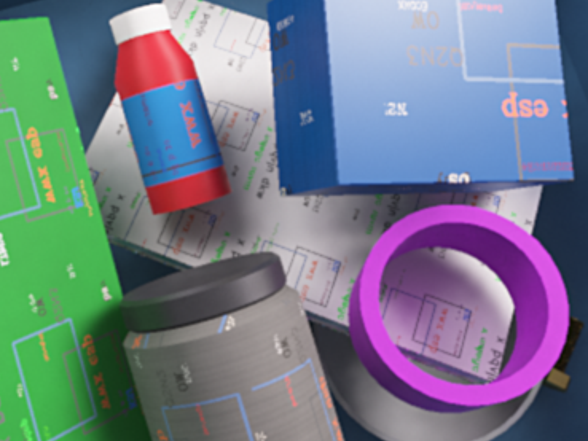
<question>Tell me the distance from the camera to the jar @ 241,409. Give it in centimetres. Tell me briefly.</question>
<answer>Estimated at 36.6 centimetres.</answer>
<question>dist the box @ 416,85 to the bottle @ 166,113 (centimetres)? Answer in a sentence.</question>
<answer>I'd say 12.1 centimetres.</answer>
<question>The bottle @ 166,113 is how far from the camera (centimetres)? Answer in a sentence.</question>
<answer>The depth is 42.9 centimetres.</answer>
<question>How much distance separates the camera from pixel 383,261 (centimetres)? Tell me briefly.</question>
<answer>Around 42.4 centimetres.</answer>
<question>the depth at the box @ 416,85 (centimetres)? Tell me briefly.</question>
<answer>Close to 41.7 centimetres.</answer>
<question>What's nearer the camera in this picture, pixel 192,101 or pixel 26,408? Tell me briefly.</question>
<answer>pixel 26,408</answer>
